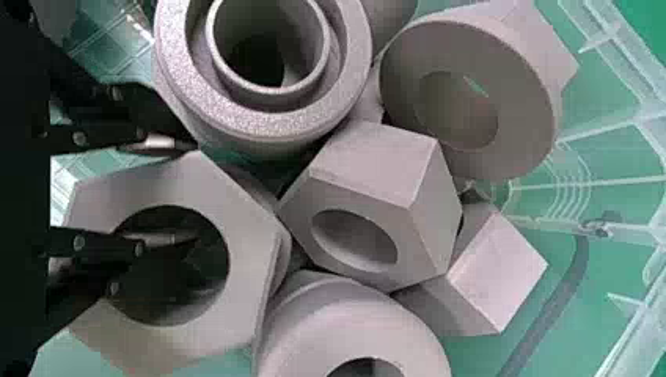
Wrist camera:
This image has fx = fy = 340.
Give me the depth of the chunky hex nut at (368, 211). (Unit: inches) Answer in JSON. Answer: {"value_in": 6.2}
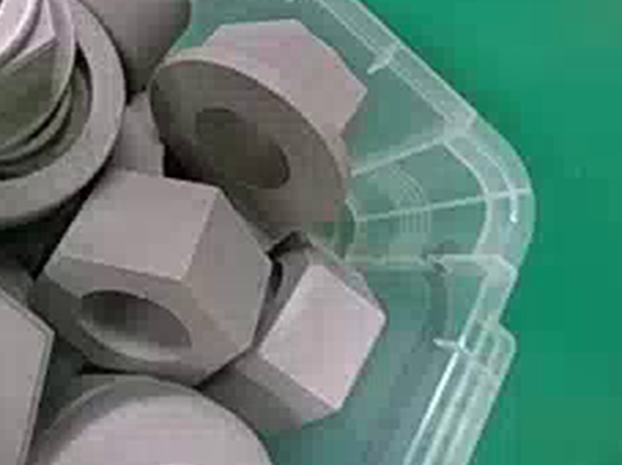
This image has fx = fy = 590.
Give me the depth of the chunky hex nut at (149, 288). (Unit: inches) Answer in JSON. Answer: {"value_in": 8.8}
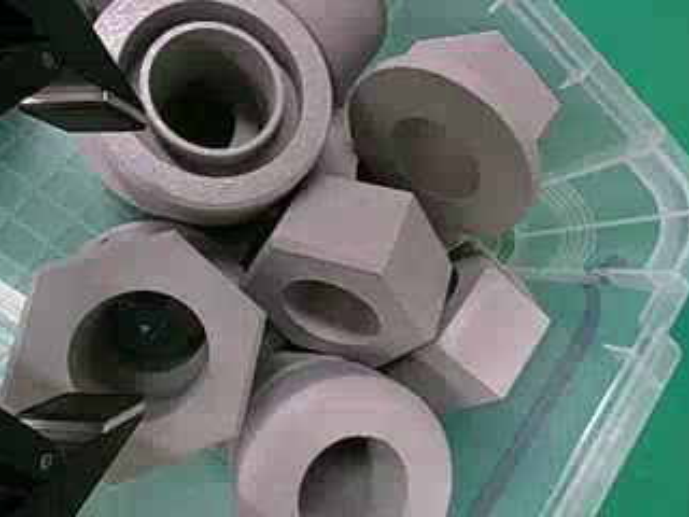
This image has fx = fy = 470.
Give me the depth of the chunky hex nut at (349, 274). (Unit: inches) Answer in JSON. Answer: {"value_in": 7.6}
